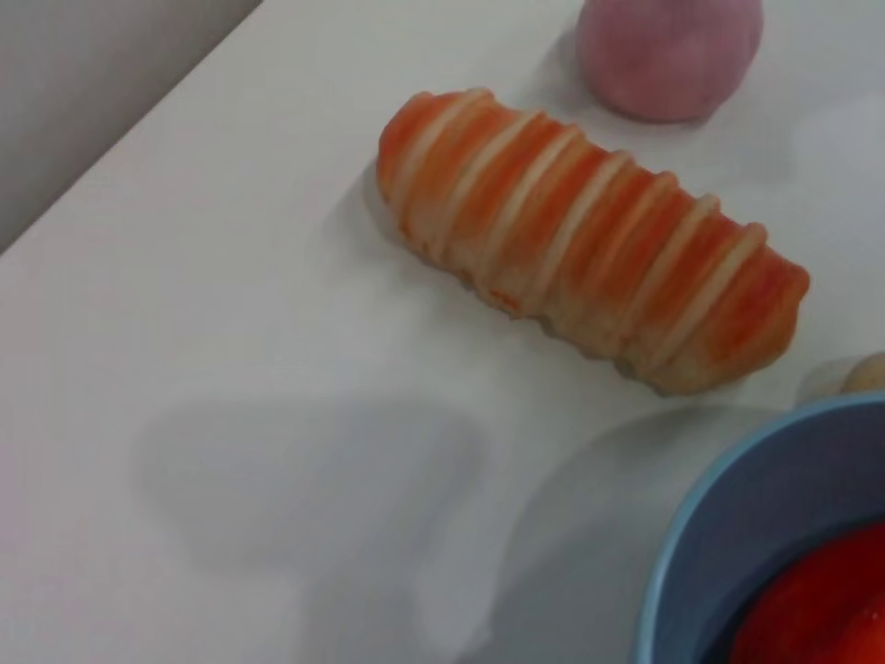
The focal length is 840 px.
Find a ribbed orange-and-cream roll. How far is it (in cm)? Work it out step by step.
Pixel: (570, 235)
Endpoints: (380, 137), (789, 343)
Span in pixels = √((789 - 380)² + (343 - 137)²) = 458 px
Physical span ≈ 14.3 cm
Distance from the camera = focal length · physical span / span in pixels = 840 · 14.3 / 458 = 26.2 cm
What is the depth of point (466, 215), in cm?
26.2
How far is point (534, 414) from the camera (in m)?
0.27
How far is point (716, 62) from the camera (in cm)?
28.9
